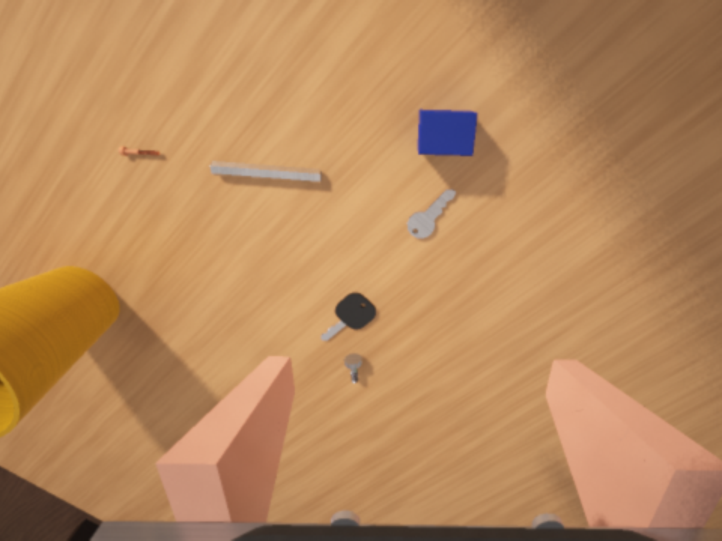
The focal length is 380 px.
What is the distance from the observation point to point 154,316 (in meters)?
0.318

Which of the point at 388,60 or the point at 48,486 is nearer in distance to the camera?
the point at 388,60

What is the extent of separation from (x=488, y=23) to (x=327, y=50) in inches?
3.61

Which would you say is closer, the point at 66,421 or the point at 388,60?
the point at 388,60

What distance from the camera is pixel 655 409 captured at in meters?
0.303

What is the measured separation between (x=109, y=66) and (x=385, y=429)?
33.5cm

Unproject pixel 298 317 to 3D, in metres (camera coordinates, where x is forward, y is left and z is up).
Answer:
(0.303, 0.047, -0.037)

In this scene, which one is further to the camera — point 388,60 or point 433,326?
point 433,326

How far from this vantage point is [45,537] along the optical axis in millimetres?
1982

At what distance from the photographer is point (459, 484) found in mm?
366

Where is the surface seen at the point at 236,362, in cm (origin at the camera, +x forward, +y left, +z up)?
(32.9, 10.2, -7.8)

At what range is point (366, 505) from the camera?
393mm

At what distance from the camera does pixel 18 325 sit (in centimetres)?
23.8

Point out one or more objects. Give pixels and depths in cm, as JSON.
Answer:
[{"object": "cup", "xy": [11, 341], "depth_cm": 23.0}, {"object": "block", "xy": [447, 132], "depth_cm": 20.5}, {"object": "bolt", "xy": [352, 362], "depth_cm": 30.1}, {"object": "key", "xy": [429, 215], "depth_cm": 25.2}]

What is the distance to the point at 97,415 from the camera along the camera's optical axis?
37.4cm

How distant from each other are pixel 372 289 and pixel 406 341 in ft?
0.177

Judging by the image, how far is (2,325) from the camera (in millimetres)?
232

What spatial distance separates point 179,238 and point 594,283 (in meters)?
0.301
